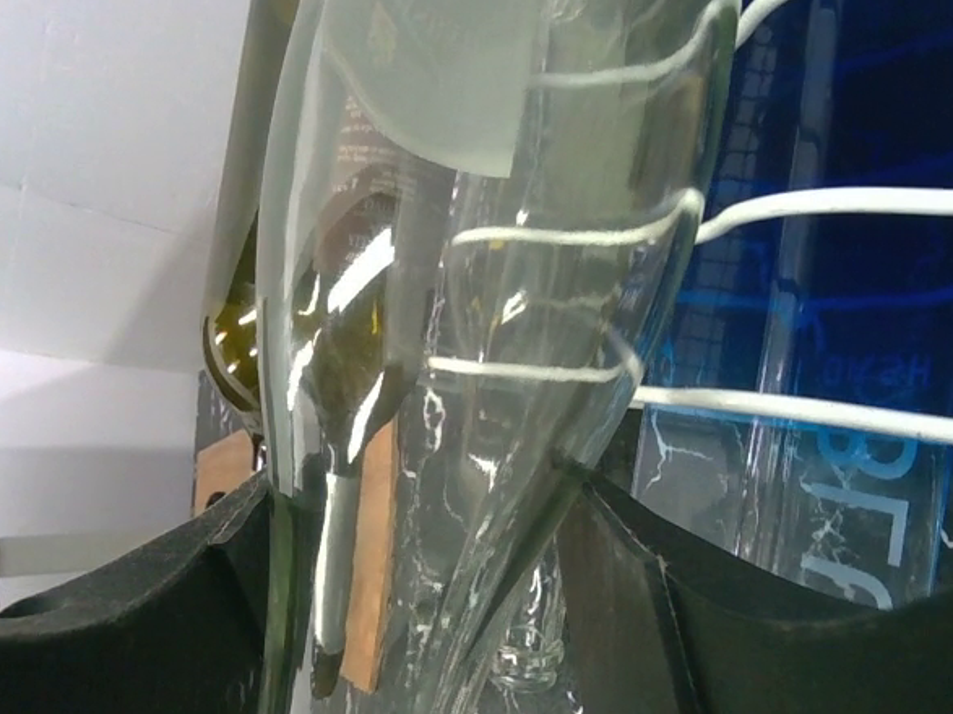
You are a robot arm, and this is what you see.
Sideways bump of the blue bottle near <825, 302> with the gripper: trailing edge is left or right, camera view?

left

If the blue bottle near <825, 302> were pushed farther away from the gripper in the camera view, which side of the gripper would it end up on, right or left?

right

